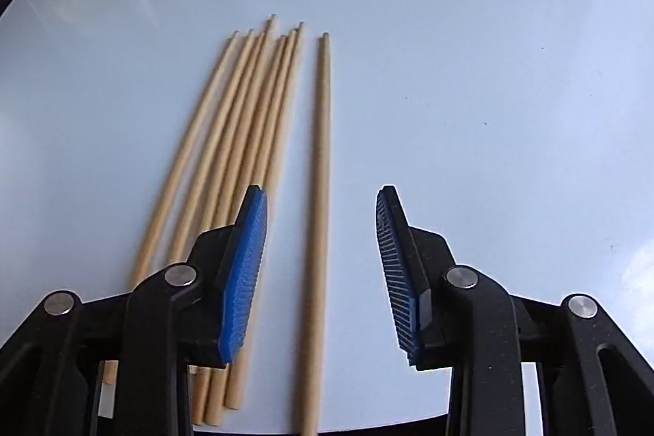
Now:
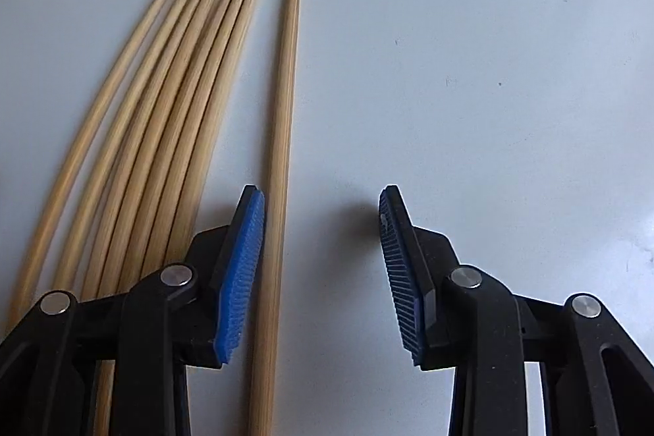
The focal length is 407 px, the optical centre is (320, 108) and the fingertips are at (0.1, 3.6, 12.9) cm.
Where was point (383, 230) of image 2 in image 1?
[380, 231]
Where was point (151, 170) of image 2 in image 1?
[229, 216]
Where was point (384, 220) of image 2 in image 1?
[382, 220]
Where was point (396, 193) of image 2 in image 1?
[393, 194]
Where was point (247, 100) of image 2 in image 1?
[297, 156]
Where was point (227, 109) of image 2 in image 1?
[283, 168]
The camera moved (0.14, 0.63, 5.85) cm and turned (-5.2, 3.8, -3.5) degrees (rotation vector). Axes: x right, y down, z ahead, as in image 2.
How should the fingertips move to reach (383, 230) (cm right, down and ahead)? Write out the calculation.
Same point in image 1: (380, 231)
Lens distortion: too large to triangulate
Depth by eye ≈ 11.2 cm
Right of the camera ≈ 1.8 cm
Down from the camera ≈ 3.5 cm
From the fingertips = (right, down, depth) - fingertips = (1.8, 3.5, 11.2) - (0.1, 3.6, 12.9) = (1.7, -0.1, -1.7) cm
If I closed now, would that point be between the fingertips? yes
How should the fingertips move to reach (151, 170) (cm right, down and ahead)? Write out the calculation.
Same point in image 1: (229, 216)
Lens distortion: too large to triangulate
Depth by eye ≈ 13.7 cm
Right of the camera ≈ -6.1 cm
Down from the camera ≈ 2.3 cm
From the fingertips = (right, down, depth) - fingertips = (-6.1, 2.3, 13.7) - (0.1, 3.6, 12.9) = (-6.2, -1.3, 0.8) cm
If I closed now, would that point be between the fingertips? no
